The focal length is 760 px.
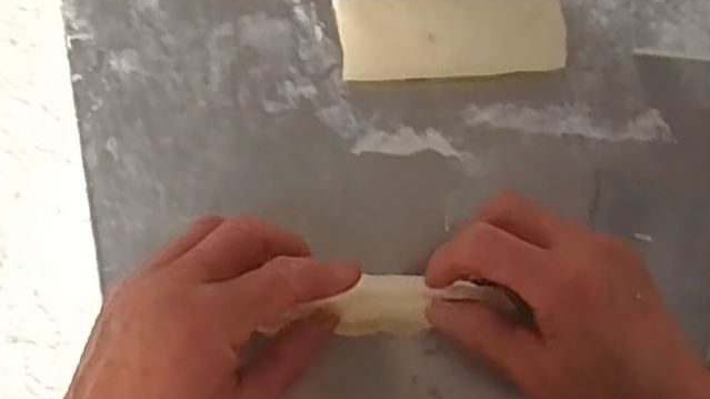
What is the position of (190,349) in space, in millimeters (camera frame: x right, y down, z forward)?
(-64, 60, 303)

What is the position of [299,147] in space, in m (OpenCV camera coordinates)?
(-0.028, -0.027, 0.422)

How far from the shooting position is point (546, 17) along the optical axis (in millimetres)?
423

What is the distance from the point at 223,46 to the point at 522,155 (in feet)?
0.571

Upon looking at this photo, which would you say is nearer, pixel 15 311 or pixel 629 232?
pixel 629 232

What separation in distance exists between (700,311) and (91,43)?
1.196 feet

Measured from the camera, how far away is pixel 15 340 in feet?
1.795

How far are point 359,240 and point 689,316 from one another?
195 millimetres

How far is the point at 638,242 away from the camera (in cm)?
41.7

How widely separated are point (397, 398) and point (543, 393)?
0.108m

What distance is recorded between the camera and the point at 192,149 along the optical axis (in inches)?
16.50

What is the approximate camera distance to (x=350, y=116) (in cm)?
42.7

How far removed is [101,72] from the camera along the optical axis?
424 millimetres

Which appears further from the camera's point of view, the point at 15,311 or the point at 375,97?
the point at 15,311

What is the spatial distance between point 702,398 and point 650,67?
210mm

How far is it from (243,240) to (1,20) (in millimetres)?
358

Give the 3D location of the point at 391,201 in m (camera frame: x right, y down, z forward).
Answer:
(0.022, 0.002, 0.424)

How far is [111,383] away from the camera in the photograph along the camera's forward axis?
1.020 ft

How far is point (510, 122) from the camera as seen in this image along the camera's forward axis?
1.407ft

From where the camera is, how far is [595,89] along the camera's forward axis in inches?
17.29
